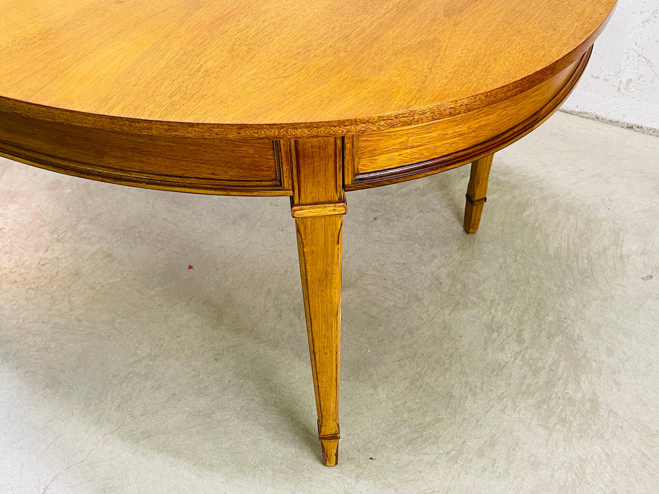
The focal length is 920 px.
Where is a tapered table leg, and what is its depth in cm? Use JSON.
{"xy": [321, 269], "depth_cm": 166.2}
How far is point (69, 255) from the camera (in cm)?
249.0
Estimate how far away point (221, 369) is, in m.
2.162
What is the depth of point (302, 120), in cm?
144.4
